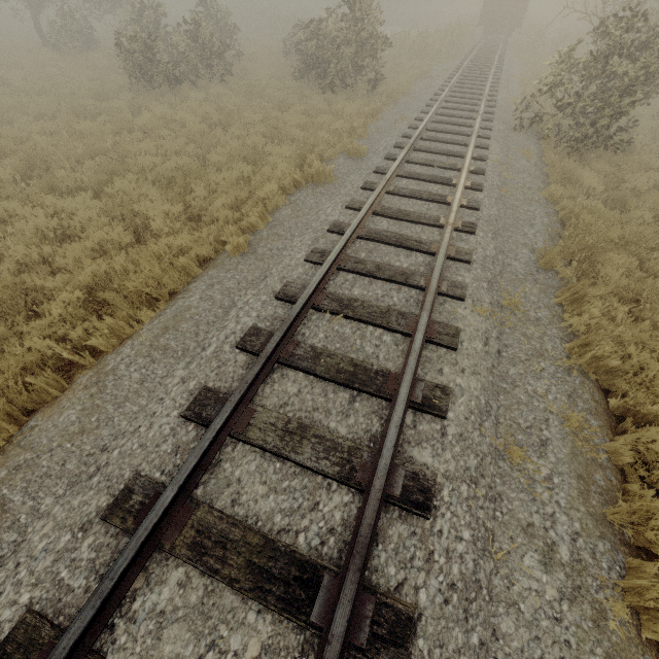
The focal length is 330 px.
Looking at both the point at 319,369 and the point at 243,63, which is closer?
the point at 319,369

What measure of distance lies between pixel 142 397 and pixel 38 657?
2.06m

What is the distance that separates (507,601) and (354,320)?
3.05 metres

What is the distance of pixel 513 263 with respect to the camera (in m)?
5.67

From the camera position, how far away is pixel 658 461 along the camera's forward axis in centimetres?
388

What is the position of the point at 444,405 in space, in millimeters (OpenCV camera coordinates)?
(1203, 793, 3453)

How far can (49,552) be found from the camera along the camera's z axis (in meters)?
2.54

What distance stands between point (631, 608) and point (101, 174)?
36.3 ft

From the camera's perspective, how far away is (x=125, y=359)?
404cm

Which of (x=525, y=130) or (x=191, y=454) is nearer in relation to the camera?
(x=191, y=454)

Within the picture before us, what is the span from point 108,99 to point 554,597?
18.6 metres

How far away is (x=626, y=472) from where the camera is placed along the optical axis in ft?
11.8

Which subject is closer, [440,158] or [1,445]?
[1,445]

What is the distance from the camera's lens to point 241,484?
2908mm

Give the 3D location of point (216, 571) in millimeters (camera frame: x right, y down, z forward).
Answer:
(-831, 1787, 2428)

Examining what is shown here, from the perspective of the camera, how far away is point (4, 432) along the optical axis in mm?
3650

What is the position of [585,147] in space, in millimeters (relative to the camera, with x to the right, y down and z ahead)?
(7408, -5261, 9539)

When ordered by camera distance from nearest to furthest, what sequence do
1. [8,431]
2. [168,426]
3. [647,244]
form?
[168,426] < [8,431] < [647,244]

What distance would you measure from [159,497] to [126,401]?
4.78 ft

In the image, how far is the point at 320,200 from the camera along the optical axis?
7.14 metres

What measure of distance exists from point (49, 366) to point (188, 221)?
4338 millimetres

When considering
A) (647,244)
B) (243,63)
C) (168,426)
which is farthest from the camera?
(243,63)

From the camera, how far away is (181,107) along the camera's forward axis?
12.7m
